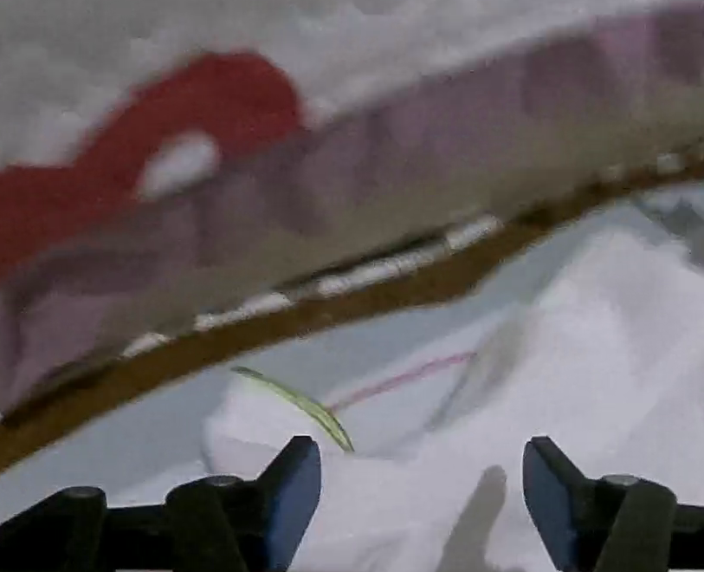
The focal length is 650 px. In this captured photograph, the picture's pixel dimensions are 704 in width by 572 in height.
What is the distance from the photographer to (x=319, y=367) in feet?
0.808

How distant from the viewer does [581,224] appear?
1.091ft

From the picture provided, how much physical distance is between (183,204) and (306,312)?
9.0 cm

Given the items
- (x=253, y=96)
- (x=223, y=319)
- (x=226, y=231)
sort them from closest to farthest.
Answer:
1. (x=253, y=96)
2. (x=226, y=231)
3. (x=223, y=319)

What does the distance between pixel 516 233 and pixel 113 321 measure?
19.7cm

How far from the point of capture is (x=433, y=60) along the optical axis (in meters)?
0.186

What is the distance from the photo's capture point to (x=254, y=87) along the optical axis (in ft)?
0.534

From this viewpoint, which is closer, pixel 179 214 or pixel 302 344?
pixel 179 214

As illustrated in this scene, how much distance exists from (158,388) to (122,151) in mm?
99

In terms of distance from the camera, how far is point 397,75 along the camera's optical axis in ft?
0.603

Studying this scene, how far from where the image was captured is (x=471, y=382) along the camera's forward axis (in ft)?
0.842

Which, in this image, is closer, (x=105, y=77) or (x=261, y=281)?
(x=105, y=77)

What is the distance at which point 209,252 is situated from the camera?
201mm

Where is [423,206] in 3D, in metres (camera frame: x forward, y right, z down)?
(0.242, 0.027, -0.030)

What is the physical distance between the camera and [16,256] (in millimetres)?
159

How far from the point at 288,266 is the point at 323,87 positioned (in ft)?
0.243

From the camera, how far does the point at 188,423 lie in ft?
0.720

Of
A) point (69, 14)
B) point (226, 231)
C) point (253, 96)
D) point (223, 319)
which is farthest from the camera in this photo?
point (223, 319)

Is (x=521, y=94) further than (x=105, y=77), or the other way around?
(x=521, y=94)

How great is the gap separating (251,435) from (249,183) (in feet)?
0.291

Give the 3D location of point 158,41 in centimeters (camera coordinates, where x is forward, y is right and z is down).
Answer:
(13.8, -4.5, -5.6)

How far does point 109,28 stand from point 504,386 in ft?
0.657

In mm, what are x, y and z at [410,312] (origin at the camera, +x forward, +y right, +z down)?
(273, 24, 11)
